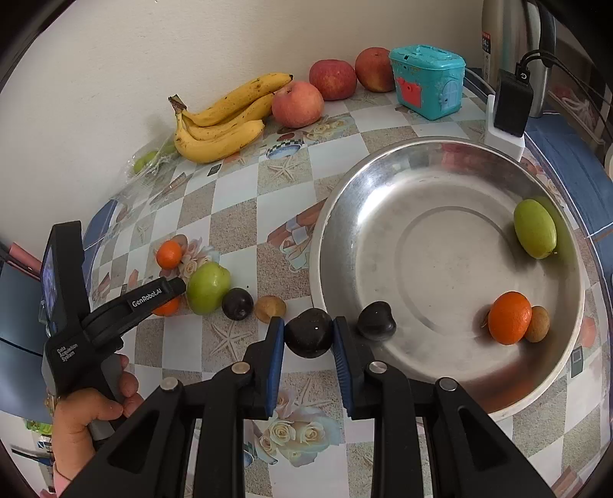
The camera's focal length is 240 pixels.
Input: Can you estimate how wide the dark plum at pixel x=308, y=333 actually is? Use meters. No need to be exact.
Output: Around 0.03 m.
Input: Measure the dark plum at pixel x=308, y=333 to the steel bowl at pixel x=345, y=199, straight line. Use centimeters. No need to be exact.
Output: Around 12 cm.
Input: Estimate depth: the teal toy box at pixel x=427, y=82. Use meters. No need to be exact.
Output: Around 0.18 m.
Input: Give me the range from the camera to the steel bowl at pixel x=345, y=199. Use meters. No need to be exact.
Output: Around 0.19 m.
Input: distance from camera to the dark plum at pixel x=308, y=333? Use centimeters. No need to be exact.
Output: Around 11 cm.
